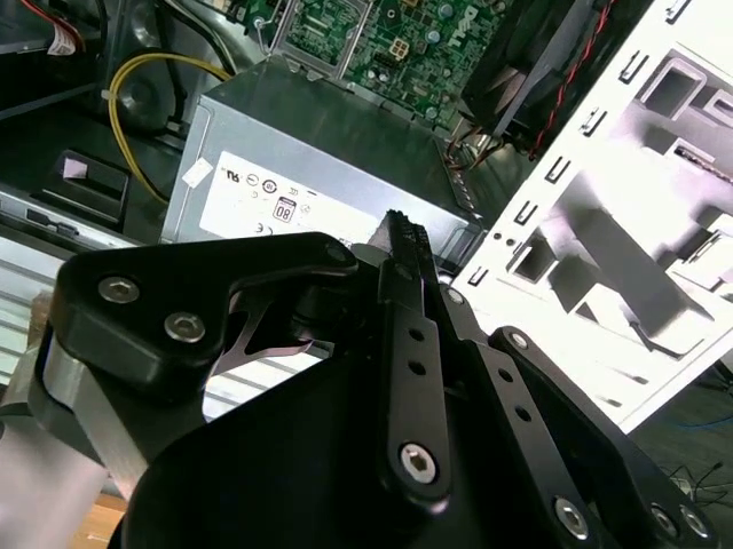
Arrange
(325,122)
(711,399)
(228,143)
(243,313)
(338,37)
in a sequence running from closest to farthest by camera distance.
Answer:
1. (243,313)
2. (228,143)
3. (325,122)
4. (338,37)
5. (711,399)

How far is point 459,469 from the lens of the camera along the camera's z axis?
7.5 centimetres

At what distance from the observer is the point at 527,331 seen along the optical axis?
0.450 meters

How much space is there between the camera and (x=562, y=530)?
0.199 feet

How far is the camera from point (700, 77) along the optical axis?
0.927 feet

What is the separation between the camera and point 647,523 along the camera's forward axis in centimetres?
7.3

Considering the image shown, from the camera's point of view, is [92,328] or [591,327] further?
[591,327]

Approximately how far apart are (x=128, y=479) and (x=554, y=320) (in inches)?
17.16

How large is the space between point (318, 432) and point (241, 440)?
0.042 feet

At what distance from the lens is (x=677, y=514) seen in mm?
77

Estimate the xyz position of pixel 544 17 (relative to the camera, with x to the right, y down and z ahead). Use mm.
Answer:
(79, -112, 197)

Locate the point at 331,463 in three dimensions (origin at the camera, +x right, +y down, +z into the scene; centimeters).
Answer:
(-0.5, 2.9, 6.8)

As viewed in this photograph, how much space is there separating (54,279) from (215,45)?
0.294 m

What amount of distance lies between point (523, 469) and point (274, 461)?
38 millimetres

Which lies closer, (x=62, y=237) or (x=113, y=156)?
(x=62, y=237)

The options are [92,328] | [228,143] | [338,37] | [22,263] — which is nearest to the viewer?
[92,328]

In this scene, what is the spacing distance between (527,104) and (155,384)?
7.00 inches

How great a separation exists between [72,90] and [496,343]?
326 mm

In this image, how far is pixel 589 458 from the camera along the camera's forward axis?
9.1cm

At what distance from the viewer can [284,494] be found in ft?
0.198

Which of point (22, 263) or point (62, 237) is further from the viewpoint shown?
point (22, 263)

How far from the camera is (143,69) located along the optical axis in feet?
1.071

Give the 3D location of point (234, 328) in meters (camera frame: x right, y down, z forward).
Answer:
(-0.028, 0.012, 0.095)
